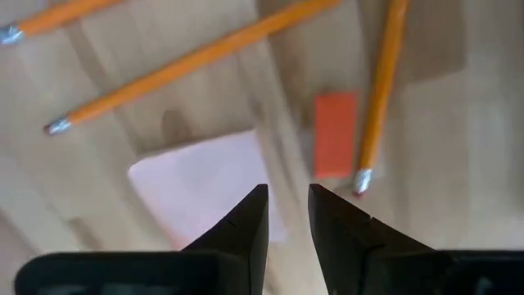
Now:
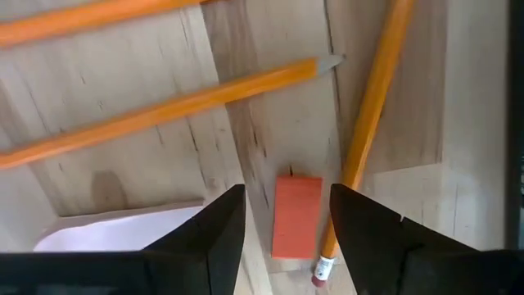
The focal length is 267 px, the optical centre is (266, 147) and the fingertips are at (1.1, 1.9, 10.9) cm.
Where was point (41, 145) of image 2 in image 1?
[121, 91]
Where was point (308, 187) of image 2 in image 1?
[344, 103]
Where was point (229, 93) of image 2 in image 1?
[268, 25]
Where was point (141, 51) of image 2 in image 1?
out of view
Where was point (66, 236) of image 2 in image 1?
[147, 165]
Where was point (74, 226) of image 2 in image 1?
[151, 156]
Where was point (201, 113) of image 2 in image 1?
[246, 47]
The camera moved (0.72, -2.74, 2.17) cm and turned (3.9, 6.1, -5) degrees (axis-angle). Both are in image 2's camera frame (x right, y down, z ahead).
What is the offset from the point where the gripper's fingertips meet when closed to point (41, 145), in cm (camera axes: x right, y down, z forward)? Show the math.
In image 1: (121, 91)
Lens distortion: small
Without the rotation = (121, 91) rotated by (-3.9, -6.1, 5) degrees = (89, 92)
Parallax in y = 92 - 145 = -53 px
Pixels from centre = 92 - 147 = -55 px
Depth = (focal length * move down - pixels from centre * move ahead) / parallax = (267 * (-2.74) - (-55) * 2.17) / (-53) = (-731.58 - (-119.35)) / (-53) = -612.23 / (-53) = 11.6 cm
Right of the camera: about -10.0 cm
Down from the camera: about -0.1 cm
Offset = (right, down, depth) - fingertips = (-10.0, -0.1, 11.6) - (1.1, 1.9, 10.9) = (-11.1, -2.0, 0.7) cm
Would closing now pinch that exact spot? no
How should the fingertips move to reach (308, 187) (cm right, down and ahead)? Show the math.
In image 1: (344, 103)
Lens distortion: small
Without the rotation = (344, 103) rotated by (-3.9, -6.1, 5) degrees = (316, 128)
Parallax in y = 128 - 187 = -59 px
Pixels from centre = 128 - 147 = -19 px
Depth = (focal length * move down - pixels from centre * move ahead) / parallax = (267 * (-2.74) - (-19) * 2.17) / (-59) = (-731.58 - (-41.23)) / (-59) = -690.35 / (-59) = 11.7 cm
Right of the camera = (x - centre x) * depth / focal length = (308 - 266) * 11.7 / 267 = 1.8 cm
Down from the camera = (y - centre y) * depth / focal length = (187 - 147) * 11.7 / 267 = 1.8 cm
Offset = (right, down, depth) - fingertips = (1.8, 1.8, 11.7) - (1.1, 1.9, 10.9) = (0.7, -0.1, 0.8) cm
Would closing now pinch that exact spot? maybe
